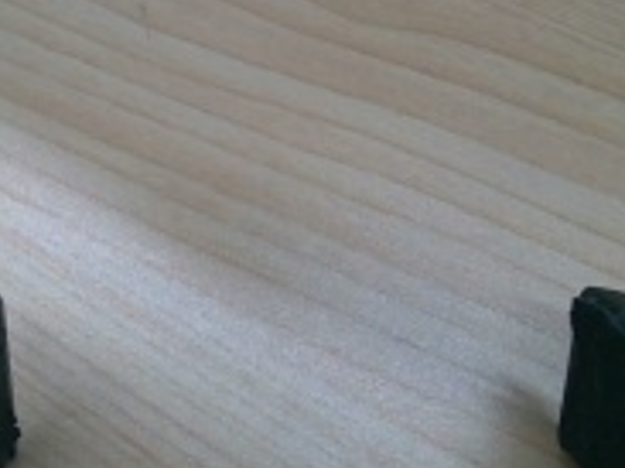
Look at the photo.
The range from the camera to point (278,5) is 5.9 inches.
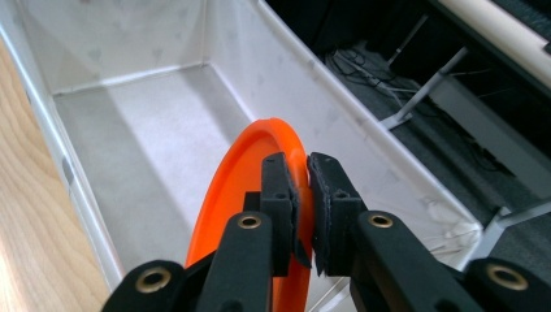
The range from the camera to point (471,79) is 58.3 inches.
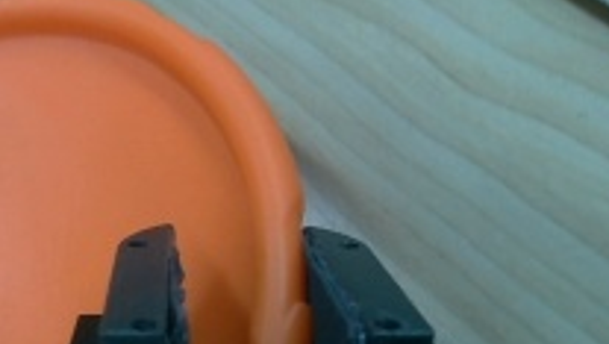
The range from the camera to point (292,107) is 6.1 inches.
